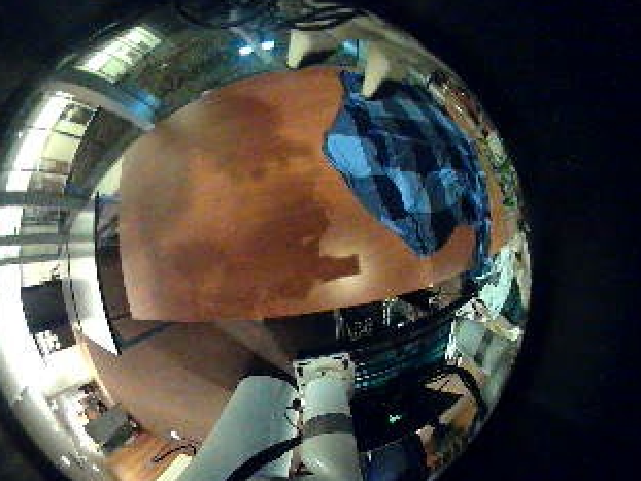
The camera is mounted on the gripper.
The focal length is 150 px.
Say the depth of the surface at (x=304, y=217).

26.6 cm or so.

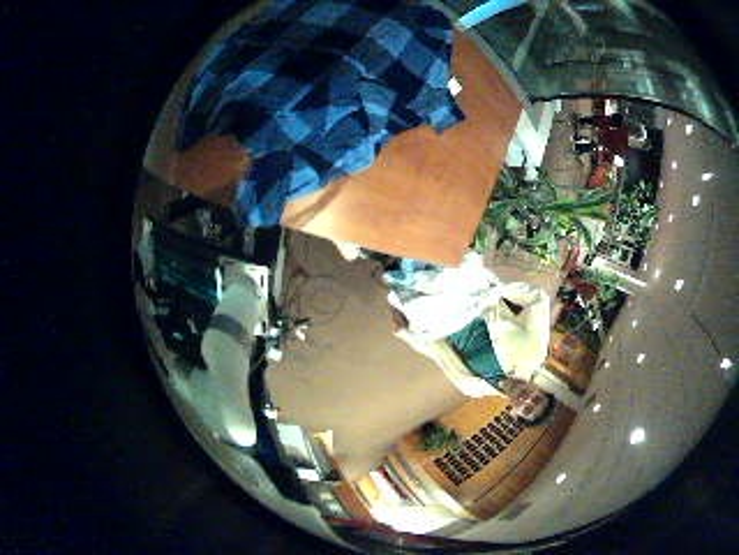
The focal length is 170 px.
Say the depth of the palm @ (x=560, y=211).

42.7 cm or so.

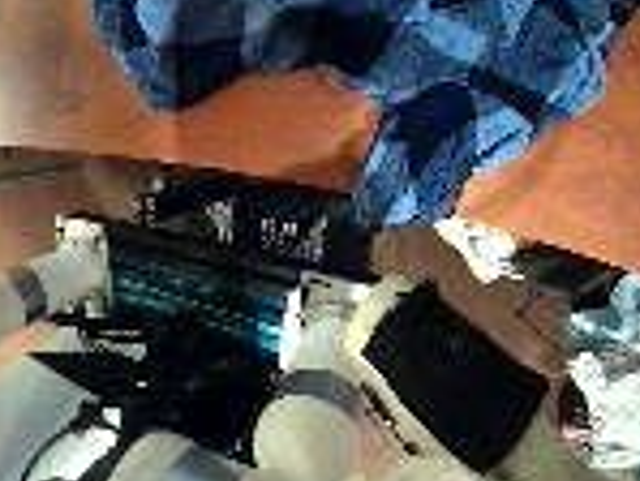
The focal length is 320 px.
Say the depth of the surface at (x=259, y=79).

30.7 cm or so.

